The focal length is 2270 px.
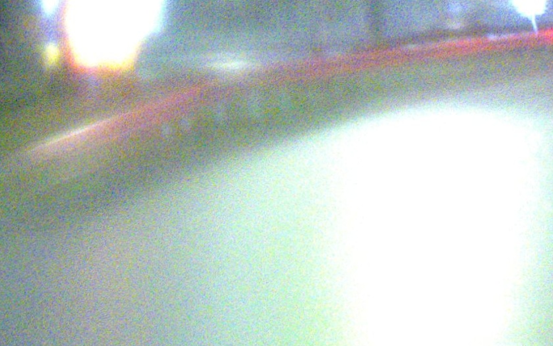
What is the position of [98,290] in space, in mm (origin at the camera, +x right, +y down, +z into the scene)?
(-999, 653, 12796)

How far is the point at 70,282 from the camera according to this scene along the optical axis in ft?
43.5

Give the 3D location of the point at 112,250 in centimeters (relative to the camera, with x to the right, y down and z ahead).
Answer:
(-106, 50, 1462)

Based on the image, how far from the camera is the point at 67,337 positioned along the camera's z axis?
10955 millimetres

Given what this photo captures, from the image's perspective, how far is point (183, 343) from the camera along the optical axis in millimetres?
10743

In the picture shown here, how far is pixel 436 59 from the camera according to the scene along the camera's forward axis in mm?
45915

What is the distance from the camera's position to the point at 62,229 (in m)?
16.8

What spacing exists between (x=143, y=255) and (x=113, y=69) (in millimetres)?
23454

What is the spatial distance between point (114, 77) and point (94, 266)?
2375cm

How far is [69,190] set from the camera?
59.6ft

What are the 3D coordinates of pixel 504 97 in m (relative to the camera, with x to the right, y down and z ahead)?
(4.61, -1.51, 45.77)

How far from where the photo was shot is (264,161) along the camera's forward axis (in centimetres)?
4610

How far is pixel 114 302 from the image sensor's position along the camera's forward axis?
12.3m

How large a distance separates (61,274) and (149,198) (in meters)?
5.35

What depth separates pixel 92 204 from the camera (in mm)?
17974

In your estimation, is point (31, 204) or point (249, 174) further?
point (249, 174)

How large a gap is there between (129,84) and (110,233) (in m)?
21.5

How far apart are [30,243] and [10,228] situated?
56 cm

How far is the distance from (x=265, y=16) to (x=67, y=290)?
33.4 m

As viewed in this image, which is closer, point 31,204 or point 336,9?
point 31,204
